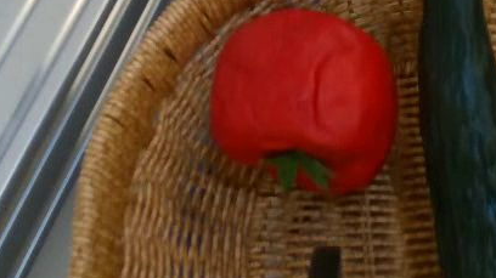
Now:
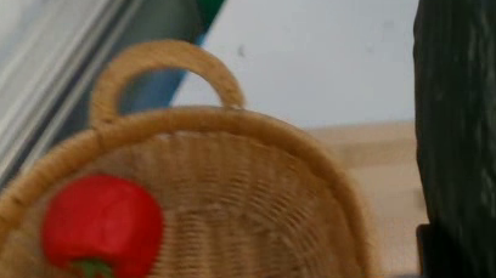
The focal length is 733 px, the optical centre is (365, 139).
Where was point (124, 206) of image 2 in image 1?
[345, 65]
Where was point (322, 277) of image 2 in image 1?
out of view
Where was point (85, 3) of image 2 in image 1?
out of view
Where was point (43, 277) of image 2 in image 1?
[212, 174]
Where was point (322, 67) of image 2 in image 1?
out of view
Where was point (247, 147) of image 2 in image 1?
out of view
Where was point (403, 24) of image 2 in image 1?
out of view
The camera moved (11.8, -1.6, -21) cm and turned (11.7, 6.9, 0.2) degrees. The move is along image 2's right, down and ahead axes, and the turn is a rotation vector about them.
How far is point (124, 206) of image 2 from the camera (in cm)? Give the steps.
Match in image 1: (345, 65)
Lens distortion: small
Without the rotation = (345, 65) rotated by (-11.7, -6.9, -0.2) degrees = (256, 216)
Parallax in x = 256 - 124 = 132 px
Pixels from centre = 256 - 365 = -109 px
Depth = (focal length * move right - pixels from centre * move ahead) / parallax = (733 * 11.8 - (-109) * (-21)) / 132 = (8649.4 - 2289) / 132 = 6360.4 / 132 = 48.2 cm
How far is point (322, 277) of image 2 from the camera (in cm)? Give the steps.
Match in image 1: out of view, so can't triangulate
Estimated depth: about 51.6 cm
